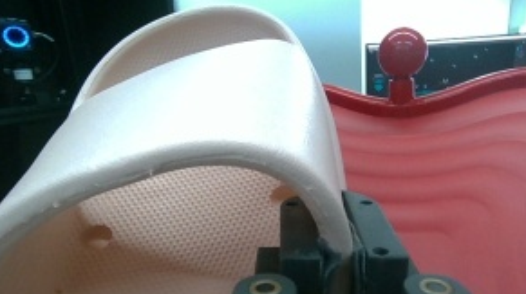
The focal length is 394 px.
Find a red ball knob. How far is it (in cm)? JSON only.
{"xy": [402, 53], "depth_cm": 24.2}
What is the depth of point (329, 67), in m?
1.429
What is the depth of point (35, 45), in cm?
103.7
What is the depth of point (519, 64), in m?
1.358
